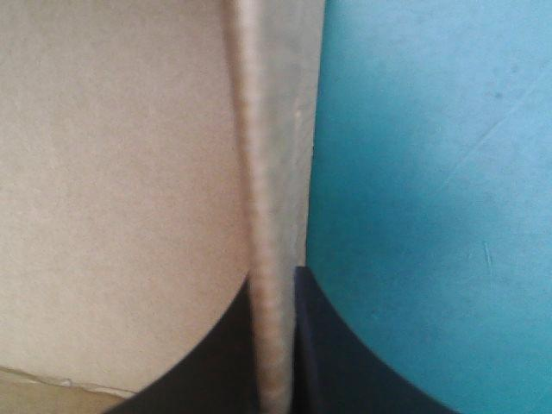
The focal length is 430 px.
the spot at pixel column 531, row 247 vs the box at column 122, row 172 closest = The spot at pixel column 531, row 247.
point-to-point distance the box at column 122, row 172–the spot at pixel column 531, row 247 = 15.4 cm.
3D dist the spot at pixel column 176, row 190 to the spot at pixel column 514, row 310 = 13.3 cm.
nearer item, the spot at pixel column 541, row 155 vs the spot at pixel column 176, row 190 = The spot at pixel column 541, row 155.
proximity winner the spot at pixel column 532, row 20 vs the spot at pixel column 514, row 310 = The spot at pixel column 532, row 20.
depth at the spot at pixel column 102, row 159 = 17.3 cm.
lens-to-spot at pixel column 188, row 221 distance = 17.1 cm.
